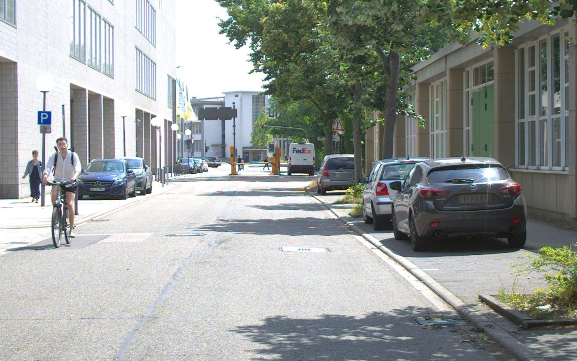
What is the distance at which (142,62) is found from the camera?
3052 inches

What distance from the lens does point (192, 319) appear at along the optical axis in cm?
1116

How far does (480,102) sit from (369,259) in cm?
1989

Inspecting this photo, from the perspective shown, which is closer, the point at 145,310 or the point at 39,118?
the point at 145,310

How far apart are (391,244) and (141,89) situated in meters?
58.1

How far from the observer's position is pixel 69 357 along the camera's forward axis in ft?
29.5

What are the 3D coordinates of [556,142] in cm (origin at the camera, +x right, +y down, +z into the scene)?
(625, -87, 2765)

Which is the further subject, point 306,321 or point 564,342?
point 306,321

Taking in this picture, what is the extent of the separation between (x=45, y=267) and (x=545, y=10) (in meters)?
7.69

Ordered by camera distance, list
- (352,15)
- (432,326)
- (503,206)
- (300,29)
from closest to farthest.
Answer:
(432,326) < (503,206) < (352,15) < (300,29)

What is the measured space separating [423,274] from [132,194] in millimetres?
27574

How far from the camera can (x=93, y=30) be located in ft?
187

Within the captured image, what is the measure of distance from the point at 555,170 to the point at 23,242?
12410mm

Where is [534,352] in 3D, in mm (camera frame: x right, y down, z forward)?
(1933, 1342, 9304)

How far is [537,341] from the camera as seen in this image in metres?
9.85

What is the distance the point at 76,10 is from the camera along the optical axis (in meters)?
51.4

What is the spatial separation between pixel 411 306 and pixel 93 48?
46411 mm

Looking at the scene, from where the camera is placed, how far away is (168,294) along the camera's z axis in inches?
513

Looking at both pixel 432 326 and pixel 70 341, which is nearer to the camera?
pixel 70 341

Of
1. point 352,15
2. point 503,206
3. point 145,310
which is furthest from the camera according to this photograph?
point 352,15

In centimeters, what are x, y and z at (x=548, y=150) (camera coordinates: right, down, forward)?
(611, -71, 2782)

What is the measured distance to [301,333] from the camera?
33.8 feet

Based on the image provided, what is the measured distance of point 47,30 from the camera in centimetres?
4448
